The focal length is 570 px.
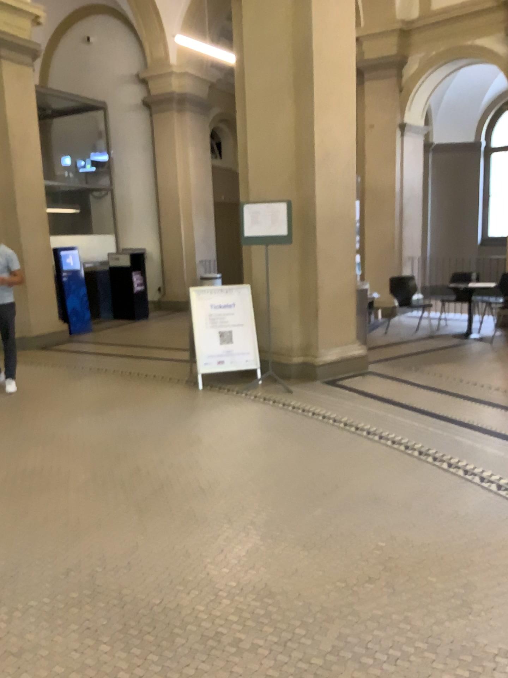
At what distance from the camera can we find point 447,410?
15.4 ft

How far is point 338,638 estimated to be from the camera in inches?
84.4

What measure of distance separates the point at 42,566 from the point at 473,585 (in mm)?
1958

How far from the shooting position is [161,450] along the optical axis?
4.09m

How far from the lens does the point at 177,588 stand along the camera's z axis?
2479 mm

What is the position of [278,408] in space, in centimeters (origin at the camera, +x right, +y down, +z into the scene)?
(20, 61, 493)

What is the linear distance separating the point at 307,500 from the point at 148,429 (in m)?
1.74

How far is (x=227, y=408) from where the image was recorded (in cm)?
498

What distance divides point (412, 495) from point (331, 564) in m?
0.86

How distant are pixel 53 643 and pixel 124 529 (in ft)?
2.71

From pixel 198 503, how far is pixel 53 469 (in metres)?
1.18

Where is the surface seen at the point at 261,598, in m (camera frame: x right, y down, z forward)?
(0.03, 1.10, 2.38)

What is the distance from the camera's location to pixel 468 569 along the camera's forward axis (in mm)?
2539

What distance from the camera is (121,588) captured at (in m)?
2.50

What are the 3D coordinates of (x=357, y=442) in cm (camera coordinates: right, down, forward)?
(74, 76, 411)

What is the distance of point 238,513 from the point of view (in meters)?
3.12

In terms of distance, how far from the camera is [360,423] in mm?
4473
